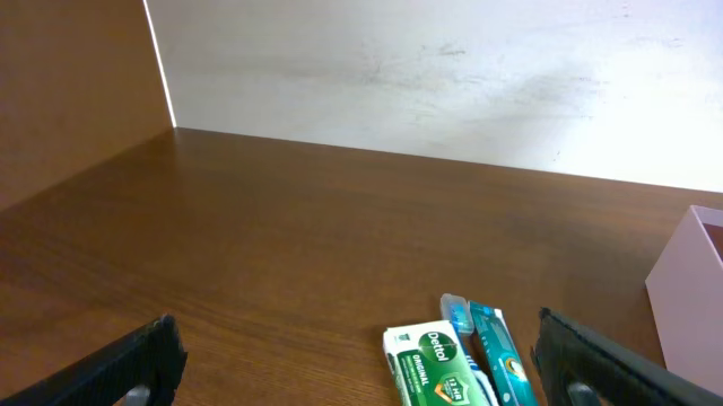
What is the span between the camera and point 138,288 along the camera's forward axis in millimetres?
354

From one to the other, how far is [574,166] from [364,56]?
37.8cm

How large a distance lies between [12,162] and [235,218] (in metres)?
0.315

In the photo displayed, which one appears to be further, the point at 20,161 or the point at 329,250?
the point at 20,161

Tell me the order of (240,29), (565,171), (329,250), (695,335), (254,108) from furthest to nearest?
1. (254,108)
2. (240,29)
3. (565,171)
4. (329,250)
5. (695,335)

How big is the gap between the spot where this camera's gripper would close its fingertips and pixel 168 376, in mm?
48

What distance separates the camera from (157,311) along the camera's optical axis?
32.7 centimetres

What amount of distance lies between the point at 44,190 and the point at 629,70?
0.840 m

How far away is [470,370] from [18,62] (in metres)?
0.650

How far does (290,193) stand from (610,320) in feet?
1.301

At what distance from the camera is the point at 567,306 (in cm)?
33.6

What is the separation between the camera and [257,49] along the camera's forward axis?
63.8 centimetres

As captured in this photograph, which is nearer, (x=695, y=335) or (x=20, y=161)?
(x=695, y=335)

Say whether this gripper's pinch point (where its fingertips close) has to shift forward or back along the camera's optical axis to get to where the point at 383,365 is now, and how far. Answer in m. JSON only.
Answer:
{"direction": "forward", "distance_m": 0.186}

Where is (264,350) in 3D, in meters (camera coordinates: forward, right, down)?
(0.293, -0.079, 0.117)

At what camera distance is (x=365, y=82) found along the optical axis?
61.2 cm

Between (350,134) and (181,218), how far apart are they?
0.324 m

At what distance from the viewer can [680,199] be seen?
0.510 m

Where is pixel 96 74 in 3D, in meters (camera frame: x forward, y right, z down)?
(0.587, -0.431, -0.209)

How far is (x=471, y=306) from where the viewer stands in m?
0.317

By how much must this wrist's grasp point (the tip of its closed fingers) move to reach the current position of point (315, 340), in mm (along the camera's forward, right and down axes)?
(207, -38, 79)

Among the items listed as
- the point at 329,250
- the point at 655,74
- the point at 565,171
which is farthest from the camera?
the point at 565,171

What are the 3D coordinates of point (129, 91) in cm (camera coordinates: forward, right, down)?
(65.0, -41.8, -20.1)

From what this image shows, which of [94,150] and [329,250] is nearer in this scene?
[329,250]

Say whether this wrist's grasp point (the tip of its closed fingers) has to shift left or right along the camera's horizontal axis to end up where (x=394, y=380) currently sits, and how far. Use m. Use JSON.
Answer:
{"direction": "right", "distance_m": 0.023}

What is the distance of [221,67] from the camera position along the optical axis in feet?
2.214

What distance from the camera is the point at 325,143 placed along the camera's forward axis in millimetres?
687
